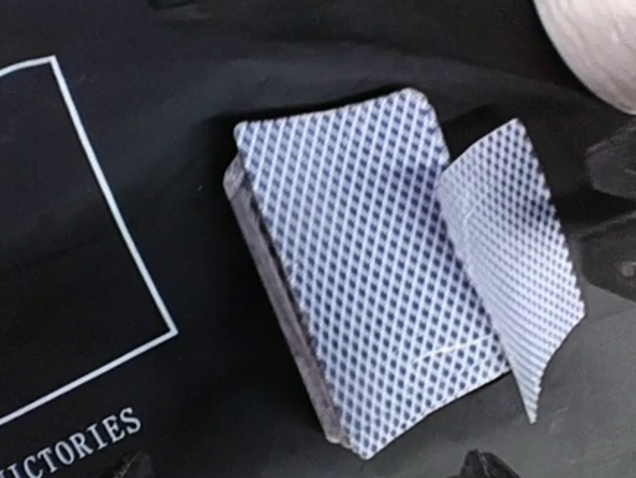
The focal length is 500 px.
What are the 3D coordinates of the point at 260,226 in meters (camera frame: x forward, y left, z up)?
(0.128, 0.015, 0.003)

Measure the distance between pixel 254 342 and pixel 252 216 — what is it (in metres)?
0.039

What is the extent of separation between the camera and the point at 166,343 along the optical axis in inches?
5.37

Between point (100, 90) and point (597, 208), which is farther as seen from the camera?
point (597, 208)

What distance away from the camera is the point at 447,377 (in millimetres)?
136

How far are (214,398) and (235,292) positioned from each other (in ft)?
0.104

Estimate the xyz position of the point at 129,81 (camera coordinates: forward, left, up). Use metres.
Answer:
(0.132, 0.054, 0.045)

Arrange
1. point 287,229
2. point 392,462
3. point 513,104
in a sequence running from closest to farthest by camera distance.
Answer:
point 287,229, point 392,462, point 513,104

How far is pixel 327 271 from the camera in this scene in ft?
0.415

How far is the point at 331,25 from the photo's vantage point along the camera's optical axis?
16.8 cm

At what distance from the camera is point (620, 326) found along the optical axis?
184mm

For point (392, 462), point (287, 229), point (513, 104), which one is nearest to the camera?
point (287, 229)

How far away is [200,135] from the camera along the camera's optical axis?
0.139 metres

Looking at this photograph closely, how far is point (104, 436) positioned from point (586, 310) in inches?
7.03

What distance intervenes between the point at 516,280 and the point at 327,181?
0.223 ft

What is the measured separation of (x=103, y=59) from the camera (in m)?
0.133

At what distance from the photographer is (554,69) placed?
0.649 feet

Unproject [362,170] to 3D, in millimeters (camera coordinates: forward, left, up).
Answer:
(135, -12, 19)

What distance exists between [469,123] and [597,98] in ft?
0.277

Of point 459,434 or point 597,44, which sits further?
point 597,44

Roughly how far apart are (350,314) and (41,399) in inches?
3.60

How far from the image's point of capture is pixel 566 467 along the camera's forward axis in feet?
0.553
